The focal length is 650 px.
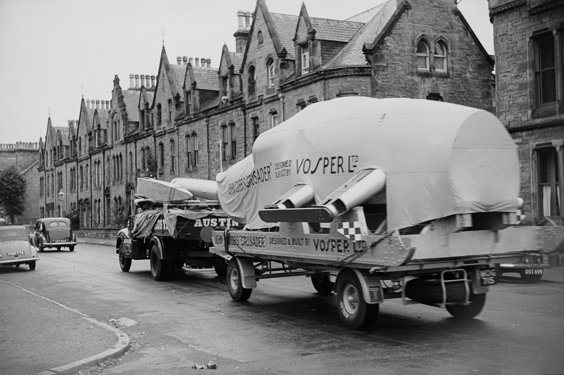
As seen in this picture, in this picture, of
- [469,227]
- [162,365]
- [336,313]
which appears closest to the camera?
[162,365]

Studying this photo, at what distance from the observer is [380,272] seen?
10.0 m

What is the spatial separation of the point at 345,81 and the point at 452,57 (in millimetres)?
6411

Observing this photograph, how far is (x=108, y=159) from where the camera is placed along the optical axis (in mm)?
67062

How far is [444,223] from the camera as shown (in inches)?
390

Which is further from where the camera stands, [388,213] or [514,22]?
[514,22]

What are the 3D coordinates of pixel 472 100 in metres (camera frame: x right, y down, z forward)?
(10.15, -4.62, 34.78)

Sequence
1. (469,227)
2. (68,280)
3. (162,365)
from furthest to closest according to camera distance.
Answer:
(68,280), (469,227), (162,365)

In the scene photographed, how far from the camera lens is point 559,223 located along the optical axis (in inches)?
830

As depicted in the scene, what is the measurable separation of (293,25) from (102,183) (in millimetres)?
35498

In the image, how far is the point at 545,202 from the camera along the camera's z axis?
22.7m

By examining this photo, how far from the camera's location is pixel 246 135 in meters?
40.9

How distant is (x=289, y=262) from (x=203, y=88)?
38.0 meters

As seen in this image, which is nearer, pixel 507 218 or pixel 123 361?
pixel 123 361

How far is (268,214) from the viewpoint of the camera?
38.1 feet

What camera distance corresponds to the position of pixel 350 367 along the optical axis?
25.7 feet

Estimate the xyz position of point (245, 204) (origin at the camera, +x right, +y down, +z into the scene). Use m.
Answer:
(-0.83, 0.38, 14.65)

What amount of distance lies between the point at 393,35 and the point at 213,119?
1660 centimetres

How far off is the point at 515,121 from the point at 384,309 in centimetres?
1368

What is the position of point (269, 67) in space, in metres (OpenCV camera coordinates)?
(-0.74, -7.13, 38.75)

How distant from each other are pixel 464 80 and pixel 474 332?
1062 inches

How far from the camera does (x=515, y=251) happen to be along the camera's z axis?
34.5 ft
